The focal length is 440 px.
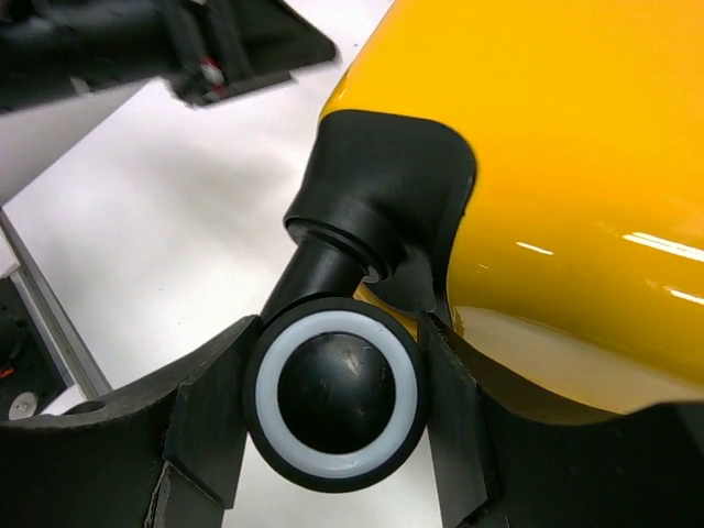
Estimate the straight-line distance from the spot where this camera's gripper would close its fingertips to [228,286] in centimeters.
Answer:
28.4

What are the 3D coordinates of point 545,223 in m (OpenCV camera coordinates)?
(0.049, -0.011, 0.111)

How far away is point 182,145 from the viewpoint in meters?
0.53

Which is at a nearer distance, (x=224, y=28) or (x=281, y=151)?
(x=224, y=28)

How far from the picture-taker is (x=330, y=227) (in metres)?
0.13

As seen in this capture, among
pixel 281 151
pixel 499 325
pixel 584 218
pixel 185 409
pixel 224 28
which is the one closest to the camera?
pixel 185 409

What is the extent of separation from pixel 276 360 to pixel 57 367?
0.41 m

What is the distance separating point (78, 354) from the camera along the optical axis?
1.400ft

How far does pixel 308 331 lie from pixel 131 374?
0.35 metres

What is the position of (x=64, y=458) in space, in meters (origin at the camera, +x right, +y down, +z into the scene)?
(-0.034, 0.022, 0.050)

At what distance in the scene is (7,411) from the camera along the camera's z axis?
1.334 feet

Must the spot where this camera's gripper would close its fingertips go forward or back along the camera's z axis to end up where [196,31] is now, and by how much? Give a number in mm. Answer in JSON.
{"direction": "forward", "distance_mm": 88}

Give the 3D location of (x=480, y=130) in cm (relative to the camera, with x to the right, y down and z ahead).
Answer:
(3.5, -3.8, 12.2)

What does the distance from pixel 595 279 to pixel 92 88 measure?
0.28 m

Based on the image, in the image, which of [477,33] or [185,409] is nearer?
[185,409]

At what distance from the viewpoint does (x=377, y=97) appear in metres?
0.14

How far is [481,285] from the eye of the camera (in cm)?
12.4

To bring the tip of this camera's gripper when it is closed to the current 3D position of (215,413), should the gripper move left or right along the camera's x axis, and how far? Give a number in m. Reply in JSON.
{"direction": "left", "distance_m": 0.026}

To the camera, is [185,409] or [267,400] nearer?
[185,409]

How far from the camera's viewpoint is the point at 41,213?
21.66 inches

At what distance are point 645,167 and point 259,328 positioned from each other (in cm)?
11.3

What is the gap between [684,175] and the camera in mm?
100

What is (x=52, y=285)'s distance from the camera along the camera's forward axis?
48.2 cm

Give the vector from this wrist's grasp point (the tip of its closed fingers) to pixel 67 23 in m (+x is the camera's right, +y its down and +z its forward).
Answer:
(-0.145, -0.147, 0.077)

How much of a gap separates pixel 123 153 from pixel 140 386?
22.09 inches

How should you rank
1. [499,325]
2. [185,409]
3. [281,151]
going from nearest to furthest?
[185,409], [499,325], [281,151]

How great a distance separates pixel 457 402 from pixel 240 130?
48.5 centimetres
